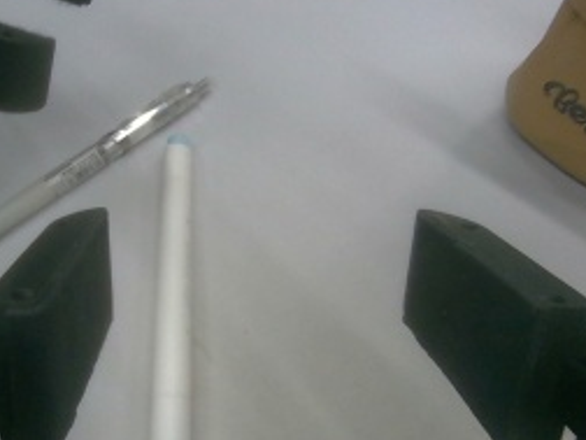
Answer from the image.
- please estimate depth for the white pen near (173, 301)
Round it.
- 18 centimeters
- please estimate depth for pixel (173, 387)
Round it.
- 16 centimeters
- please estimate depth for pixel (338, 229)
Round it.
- 21 centimeters
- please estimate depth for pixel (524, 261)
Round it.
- 8 centimeters
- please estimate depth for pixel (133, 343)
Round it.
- 18 centimeters
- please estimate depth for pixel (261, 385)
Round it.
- 17 centimeters
